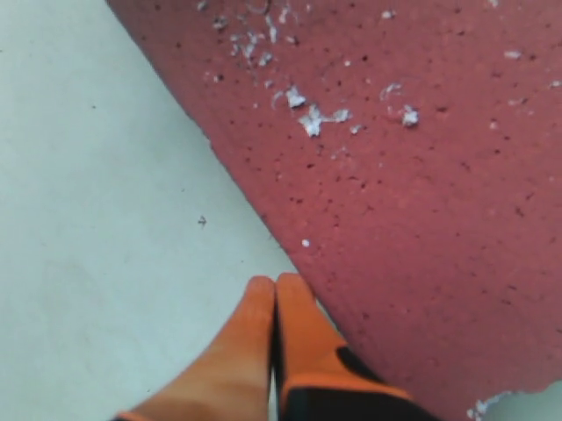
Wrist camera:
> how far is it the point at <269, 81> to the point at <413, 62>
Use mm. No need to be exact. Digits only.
37
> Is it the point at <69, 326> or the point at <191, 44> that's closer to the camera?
point at <191, 44>
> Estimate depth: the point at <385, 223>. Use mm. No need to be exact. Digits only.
116
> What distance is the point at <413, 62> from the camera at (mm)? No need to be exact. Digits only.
111
